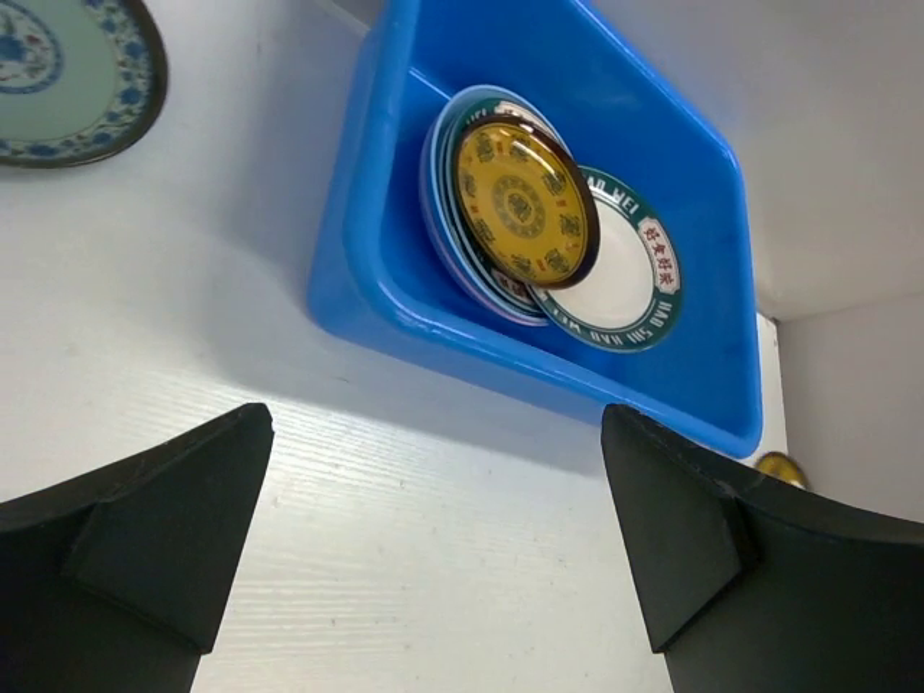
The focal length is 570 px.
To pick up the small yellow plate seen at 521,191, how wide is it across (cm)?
14.9 cm

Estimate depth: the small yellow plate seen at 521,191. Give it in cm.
45.9 cm

